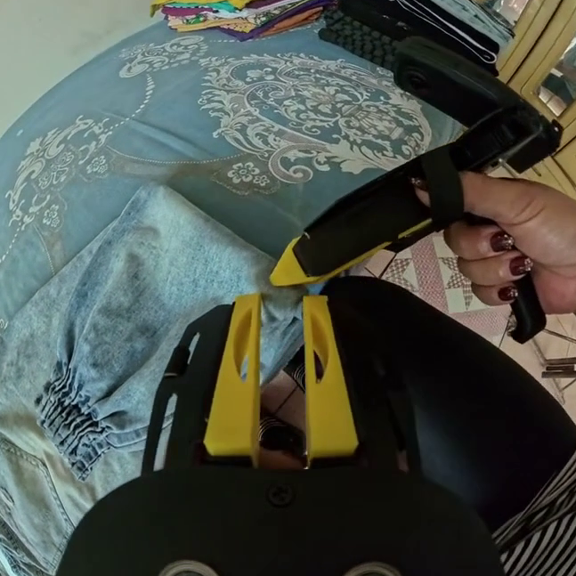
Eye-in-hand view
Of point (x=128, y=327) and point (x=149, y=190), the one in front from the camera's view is point (x=128, y=327).
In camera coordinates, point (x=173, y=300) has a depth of 32.0 cm.
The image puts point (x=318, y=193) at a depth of 40.6 cm.
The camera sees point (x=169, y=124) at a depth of 46.2 cm.
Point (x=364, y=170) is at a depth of 42.6 cm.
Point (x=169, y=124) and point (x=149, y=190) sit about 22.7 cm from each other.
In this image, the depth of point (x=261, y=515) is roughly 3.9 cm.
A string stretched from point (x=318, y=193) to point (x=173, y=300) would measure 28.5 cm.
